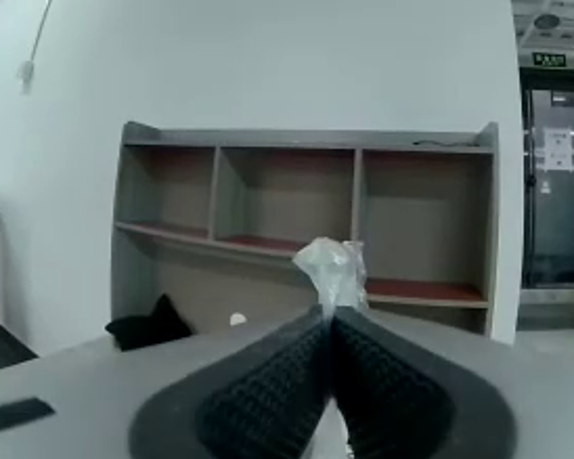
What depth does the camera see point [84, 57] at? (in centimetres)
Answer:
Estimated at 104.1 cm.
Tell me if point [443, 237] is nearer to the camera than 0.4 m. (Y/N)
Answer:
N
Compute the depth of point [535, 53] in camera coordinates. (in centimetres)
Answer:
Somewhere near 204.4 cm.
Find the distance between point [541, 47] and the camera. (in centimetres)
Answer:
It's roughly 209.0 cm from the lens.
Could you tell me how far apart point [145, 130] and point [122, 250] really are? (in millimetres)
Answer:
~332 mm
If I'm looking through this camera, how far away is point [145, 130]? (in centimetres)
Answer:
Maybe 84.4 cm.
